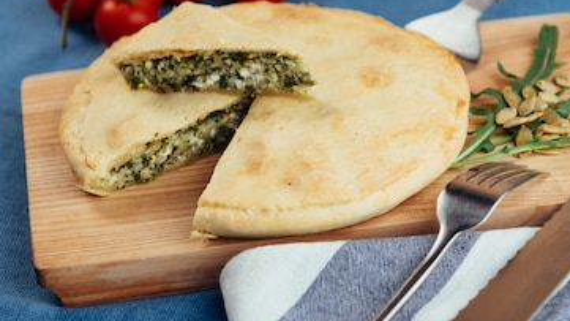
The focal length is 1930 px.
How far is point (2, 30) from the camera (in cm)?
128.0
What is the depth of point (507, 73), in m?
1.144
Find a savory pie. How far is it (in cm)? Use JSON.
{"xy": [277, 135], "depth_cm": 106.6}
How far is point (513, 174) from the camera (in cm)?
104.9
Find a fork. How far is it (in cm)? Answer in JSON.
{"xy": [450, 222], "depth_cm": 102.5}
